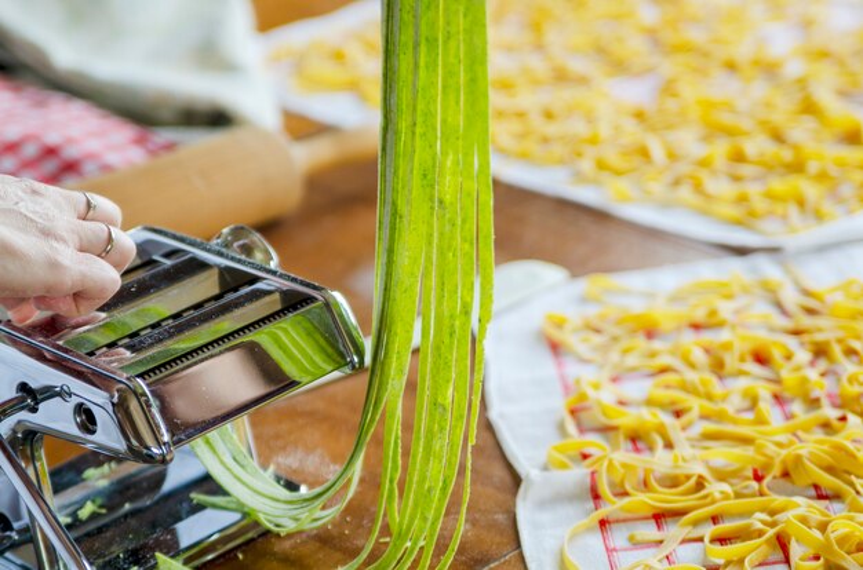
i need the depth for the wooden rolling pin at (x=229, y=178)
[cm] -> I'd estimate 165.4 centimeters.
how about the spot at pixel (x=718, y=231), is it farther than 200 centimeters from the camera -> no
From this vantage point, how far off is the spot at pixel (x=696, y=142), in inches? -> It's 71.3 inches away.
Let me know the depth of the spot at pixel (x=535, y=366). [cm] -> The camera is 142.2 centimeters from the spot at pixel (x=535, y=366).
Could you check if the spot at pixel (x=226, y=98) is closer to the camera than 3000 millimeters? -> yes
